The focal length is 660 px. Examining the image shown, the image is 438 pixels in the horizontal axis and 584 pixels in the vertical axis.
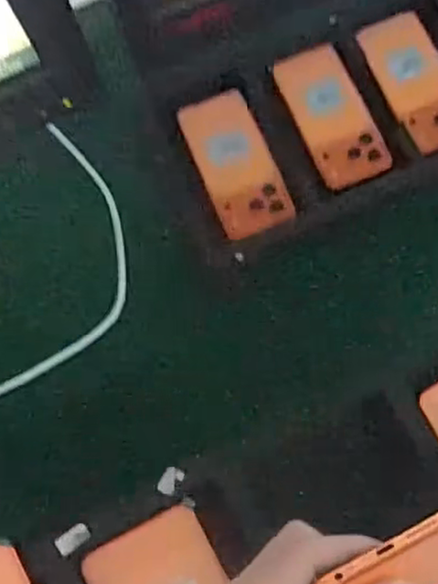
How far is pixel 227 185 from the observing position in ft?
2.315

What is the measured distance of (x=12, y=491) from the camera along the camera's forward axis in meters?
0.381

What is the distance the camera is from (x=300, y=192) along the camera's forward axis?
0.698 metres

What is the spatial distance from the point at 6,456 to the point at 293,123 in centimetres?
47.9

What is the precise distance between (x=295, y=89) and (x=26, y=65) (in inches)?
21.11

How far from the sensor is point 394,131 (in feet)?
2.309

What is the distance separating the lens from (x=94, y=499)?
389 mm

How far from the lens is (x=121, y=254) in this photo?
43.2 cm

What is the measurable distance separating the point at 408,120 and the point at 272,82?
0.495 feet

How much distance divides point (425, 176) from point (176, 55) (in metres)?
0.284

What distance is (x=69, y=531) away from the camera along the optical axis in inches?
15.07

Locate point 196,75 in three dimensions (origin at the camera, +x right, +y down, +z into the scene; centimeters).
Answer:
(-2.2, -22.3, 73.2)

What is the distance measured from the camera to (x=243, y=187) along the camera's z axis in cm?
70.2

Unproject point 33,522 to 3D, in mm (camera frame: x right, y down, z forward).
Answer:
(-107, 134, 380)

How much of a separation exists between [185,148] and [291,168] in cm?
11.6

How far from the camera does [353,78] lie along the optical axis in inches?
28.81

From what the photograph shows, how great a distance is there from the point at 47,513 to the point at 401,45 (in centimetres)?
60.4

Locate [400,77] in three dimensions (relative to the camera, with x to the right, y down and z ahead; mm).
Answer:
(196, -226, 725)
